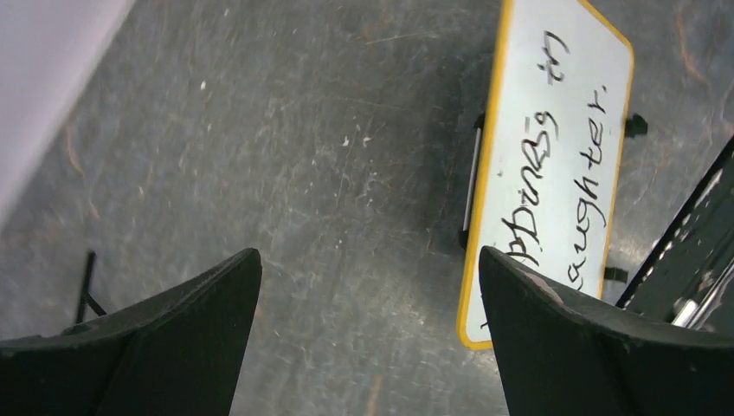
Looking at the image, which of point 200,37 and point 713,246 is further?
point 200,37

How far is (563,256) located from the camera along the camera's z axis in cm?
33.5

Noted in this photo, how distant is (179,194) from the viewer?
47.5cm

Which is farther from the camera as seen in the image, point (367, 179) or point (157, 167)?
point (157, 167)

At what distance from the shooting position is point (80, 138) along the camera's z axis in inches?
19.63

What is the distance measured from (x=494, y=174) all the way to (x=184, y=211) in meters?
0.386

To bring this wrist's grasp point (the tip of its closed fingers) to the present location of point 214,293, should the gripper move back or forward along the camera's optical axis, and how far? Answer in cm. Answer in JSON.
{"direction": "back", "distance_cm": 4.4}

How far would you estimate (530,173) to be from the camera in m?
0.296

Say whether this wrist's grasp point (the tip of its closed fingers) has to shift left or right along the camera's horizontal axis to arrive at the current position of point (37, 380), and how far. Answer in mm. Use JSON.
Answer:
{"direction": "left", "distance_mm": 45}

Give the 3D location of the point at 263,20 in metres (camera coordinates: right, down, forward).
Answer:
(-0.137, -0.237, 0.467)

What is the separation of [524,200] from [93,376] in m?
0.289

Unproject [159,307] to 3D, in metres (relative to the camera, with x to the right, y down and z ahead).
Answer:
(-0.051, 0.023, 0.089)

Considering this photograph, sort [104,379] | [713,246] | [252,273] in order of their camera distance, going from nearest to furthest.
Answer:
[104,379]
[252,273]
[713,246]

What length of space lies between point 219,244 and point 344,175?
0.591 ft

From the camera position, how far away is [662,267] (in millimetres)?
396

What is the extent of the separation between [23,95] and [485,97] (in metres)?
0.571

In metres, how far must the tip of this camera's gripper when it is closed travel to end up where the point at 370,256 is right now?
0.293

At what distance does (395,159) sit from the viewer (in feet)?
1.441

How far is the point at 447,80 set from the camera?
0.434 m

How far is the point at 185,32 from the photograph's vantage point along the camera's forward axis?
1.581 ft

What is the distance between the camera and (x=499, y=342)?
0.123 meters

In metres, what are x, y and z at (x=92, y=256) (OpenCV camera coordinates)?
(-0.371, 0.063, 0.490)

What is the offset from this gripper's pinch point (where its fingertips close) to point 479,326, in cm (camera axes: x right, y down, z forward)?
(8.1, 6.8, 12.6)

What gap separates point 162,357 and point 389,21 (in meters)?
0.451

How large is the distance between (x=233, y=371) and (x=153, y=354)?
0.159 feet

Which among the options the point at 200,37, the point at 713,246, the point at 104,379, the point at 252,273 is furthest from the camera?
the point at 200,37
